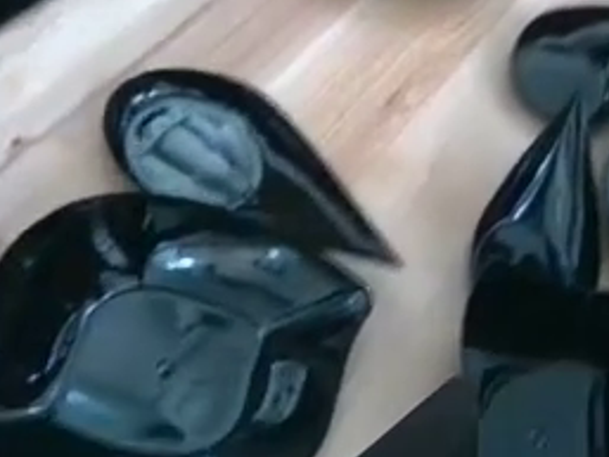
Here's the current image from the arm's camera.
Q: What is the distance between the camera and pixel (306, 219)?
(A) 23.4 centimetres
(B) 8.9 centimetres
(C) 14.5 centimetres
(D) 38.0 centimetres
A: A
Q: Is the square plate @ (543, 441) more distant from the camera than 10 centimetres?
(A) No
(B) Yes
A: B
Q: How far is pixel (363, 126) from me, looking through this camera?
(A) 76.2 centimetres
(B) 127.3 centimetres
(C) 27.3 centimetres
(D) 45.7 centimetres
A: C
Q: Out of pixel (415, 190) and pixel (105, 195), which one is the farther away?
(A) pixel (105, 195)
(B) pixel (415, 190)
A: B
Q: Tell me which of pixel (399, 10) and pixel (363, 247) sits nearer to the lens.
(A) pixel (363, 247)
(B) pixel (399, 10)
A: A
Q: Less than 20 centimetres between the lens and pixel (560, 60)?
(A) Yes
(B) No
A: B
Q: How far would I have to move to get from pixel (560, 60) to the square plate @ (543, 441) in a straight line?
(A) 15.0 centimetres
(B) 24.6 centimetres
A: A
